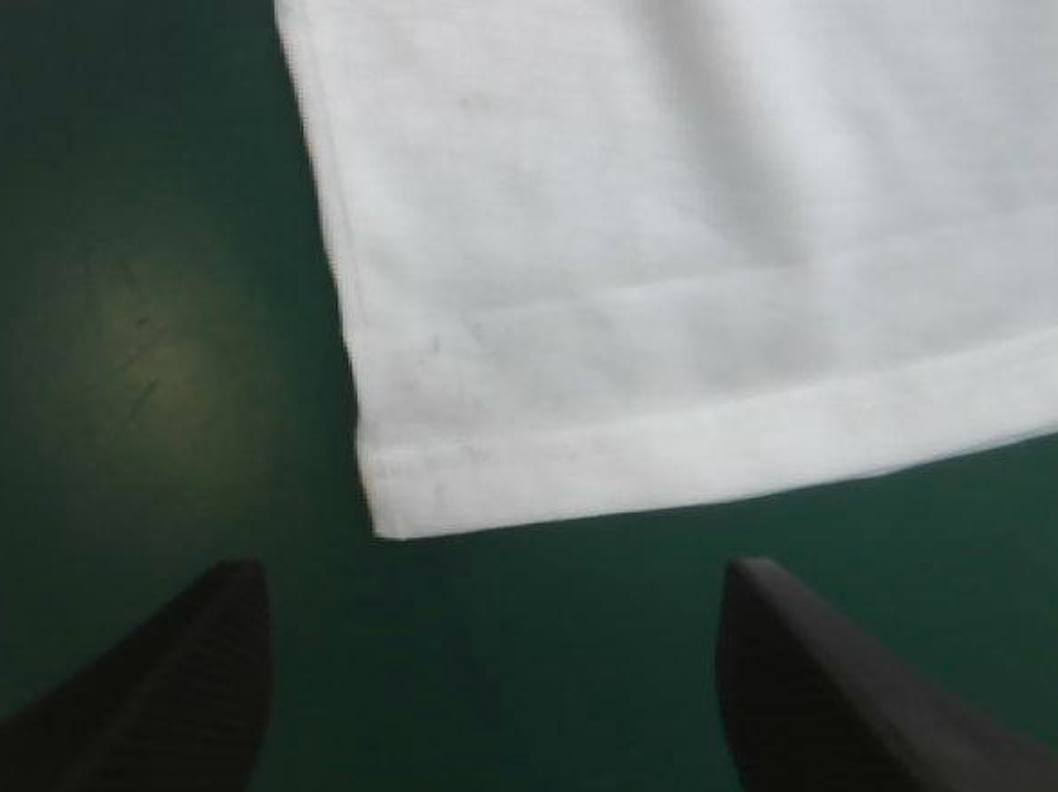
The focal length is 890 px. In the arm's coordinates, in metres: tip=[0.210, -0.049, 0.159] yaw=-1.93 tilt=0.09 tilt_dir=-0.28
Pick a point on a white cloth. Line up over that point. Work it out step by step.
White cloth: pixel (667, 251)
Going straight down, the gripper lands at: (499, 436)
Offset right in the picture ≈ 0.035 m
Offset up in the picture ≈ 0.040 m
Picture right, in the arm's axes = (cos(yaw), sin(yaw)) = (cos(-1.93), sin(-1.93)) = (-0.352, -0.936)
Picture up, in the arm's axes = (-sin(yaw), cos(yaw)) = (0.936, -0.352)
Move = offset right * picture right + offset up * picture up = 0.035 * (-0.352, -0.936) + 0.040 * (0.936, -0.352) = (0.025, -0.047) m
New position = tip + move = (0.210, -0.049) + (0.025, -0.047) = (0.235, -0.096) m
Distance to move = sqrt(0.025^2 + (-0.047)^2) = 0.053 m
Lined up before moving (within 0.02 m)? 0.053 >= 0.02, so no
